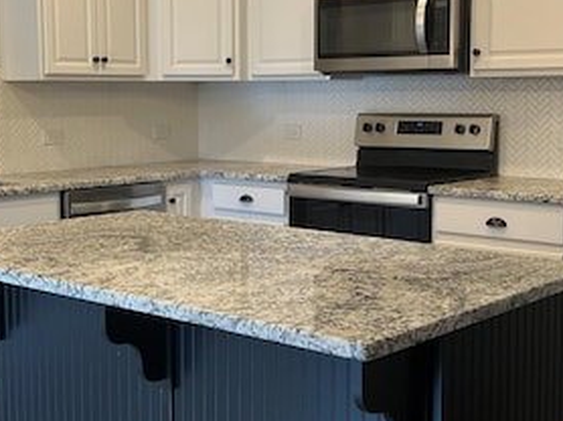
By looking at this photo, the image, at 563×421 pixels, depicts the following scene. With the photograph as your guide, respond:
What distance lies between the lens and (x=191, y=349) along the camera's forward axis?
217 cm

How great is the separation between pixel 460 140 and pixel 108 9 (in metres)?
1.84

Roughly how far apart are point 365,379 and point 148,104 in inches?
150

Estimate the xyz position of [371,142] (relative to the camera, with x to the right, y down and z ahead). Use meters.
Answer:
(0.45, -0.34, 4.67)

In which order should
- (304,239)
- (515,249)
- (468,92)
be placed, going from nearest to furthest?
1. (304,239)
2. (515,249)
3. (468,92)

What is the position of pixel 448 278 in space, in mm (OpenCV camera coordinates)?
(355, 144, 2010)

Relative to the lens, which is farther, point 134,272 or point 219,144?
point 219,144

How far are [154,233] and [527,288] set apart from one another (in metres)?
1.12

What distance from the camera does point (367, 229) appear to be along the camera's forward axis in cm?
407

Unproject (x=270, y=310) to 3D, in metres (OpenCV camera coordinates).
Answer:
(-0.02, 0.18, 1.70)

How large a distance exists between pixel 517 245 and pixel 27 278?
2.23 meters

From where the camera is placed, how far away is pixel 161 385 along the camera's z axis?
223 cm

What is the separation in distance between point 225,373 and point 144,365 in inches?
7.9

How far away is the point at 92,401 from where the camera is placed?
2406mm

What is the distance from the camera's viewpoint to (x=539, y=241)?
3611 mm

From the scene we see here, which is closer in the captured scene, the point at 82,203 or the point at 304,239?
the point at 304,239

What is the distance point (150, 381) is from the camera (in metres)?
2.21

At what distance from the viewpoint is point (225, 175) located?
4574 millimetres

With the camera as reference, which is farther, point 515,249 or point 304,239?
point 515,249

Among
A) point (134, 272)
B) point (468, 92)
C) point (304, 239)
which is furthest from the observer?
point (468, 92)

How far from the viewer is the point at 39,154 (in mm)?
4656

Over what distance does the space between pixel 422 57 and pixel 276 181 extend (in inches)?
34.9

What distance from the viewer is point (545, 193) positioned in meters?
3.62
